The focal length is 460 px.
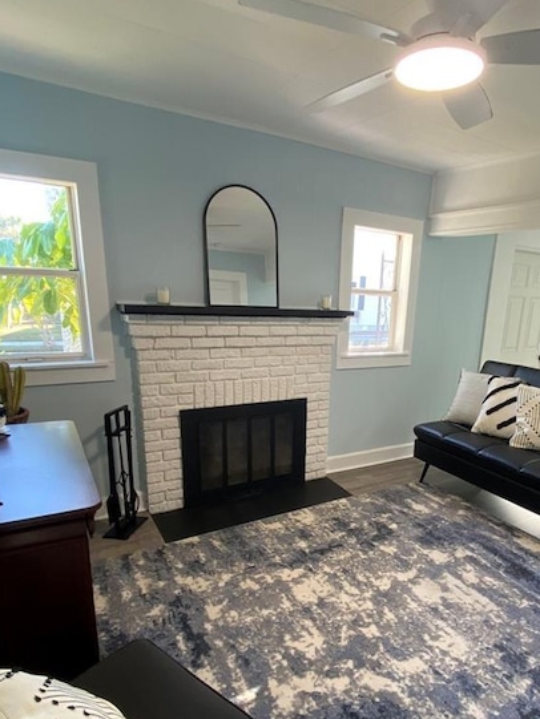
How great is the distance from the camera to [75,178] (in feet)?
9.23

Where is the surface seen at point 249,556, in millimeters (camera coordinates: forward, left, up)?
(2541, 110, -1148)

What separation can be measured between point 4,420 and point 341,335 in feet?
7.63

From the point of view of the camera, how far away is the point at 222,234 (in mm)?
3192

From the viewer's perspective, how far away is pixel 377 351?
396 centimetres

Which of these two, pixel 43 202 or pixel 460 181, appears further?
pixel 460 181

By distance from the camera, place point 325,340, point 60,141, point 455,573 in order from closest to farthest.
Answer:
1. point 455,573
2. point 60,141
3. point 325,340

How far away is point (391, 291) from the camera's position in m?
3.95

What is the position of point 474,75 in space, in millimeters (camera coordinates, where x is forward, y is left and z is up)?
(1570, -681, 914)

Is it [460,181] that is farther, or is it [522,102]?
[460,181]

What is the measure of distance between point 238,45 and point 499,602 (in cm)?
281

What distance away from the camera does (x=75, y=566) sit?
1.49m

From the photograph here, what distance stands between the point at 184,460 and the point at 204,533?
56 cm

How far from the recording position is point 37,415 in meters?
2.88

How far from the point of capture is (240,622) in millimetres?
1991

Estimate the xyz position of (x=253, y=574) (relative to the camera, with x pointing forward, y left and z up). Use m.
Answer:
(2.35, 0.08, -1.17)

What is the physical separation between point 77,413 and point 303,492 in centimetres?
163

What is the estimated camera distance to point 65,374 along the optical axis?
9.50 ft

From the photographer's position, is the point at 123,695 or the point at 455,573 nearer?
the point at 123,695

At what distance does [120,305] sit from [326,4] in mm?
1785

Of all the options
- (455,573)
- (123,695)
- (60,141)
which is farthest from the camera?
(60,141)

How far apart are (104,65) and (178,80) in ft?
1.11

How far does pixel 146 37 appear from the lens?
2.20 m
